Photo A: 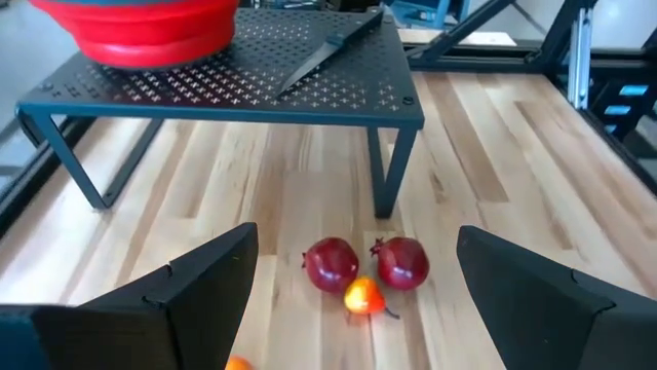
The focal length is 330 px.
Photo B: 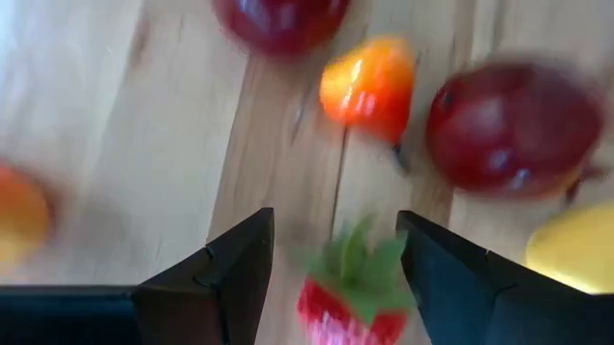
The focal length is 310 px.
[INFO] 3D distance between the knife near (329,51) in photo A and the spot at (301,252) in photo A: 197mm
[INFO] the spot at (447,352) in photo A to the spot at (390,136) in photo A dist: 281mm
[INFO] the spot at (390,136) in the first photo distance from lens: 462mm
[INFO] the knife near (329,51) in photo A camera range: 320mm
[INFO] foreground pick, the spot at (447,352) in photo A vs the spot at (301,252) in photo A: The spot at (447,352) in photo A
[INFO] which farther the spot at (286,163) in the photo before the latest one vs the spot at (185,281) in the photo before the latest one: The spot at (286,163) in the photo before the latest one
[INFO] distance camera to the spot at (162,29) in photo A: 252mm
